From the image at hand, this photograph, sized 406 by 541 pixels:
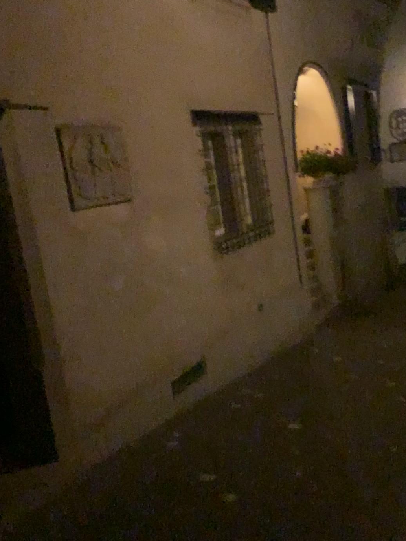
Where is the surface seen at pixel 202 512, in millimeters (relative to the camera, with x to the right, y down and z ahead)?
(-1, 1379, 3623)

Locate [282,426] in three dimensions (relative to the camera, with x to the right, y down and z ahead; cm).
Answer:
(62, 122, 491)

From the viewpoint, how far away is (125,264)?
5015 millimetres

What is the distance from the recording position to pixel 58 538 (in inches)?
136

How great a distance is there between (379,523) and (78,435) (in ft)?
7.16

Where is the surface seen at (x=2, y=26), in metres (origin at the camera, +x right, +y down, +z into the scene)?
(-1.26, -1.53, 4.00)

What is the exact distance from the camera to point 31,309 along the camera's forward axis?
4130 millimetres

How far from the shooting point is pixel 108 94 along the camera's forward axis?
4958 millimetres

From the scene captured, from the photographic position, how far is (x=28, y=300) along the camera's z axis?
13.5 ft

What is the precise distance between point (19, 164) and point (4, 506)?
208 centimetres

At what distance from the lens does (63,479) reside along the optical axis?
413 centimetres

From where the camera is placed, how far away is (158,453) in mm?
4598

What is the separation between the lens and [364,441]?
4486 millimetres

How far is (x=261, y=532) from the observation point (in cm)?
333
